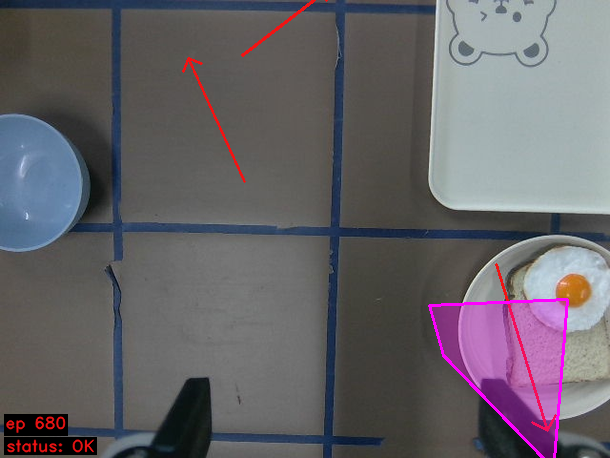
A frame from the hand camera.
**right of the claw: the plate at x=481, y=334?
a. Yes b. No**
a.

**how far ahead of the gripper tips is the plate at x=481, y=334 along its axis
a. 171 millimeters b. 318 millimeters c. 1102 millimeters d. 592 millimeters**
b.

